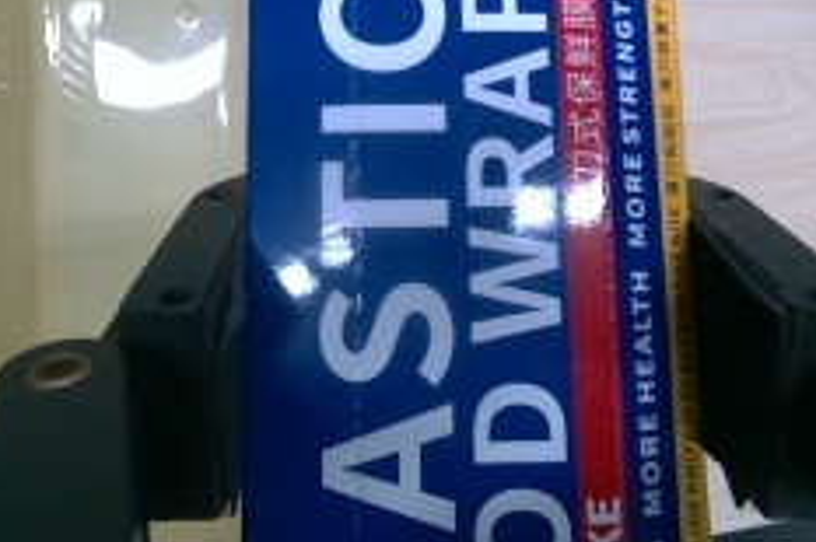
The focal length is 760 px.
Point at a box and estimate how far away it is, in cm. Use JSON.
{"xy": [474, 459], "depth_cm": 8.2}
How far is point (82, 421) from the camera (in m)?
0.061
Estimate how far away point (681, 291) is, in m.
0.087
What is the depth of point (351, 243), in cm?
8.5
